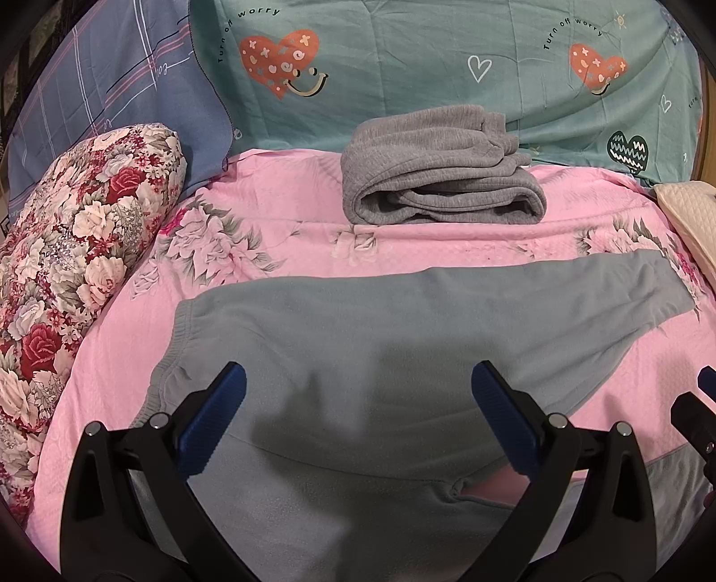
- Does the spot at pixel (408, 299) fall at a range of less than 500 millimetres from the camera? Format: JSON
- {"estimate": true}
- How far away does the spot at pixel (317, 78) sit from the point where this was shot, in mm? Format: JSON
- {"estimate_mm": 362}
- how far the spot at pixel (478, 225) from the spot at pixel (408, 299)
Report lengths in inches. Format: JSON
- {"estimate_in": 4.4}
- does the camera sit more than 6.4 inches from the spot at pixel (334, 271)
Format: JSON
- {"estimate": true}
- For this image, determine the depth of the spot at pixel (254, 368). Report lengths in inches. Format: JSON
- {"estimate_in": 7.5}
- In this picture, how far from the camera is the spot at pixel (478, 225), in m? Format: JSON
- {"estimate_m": 0.257}
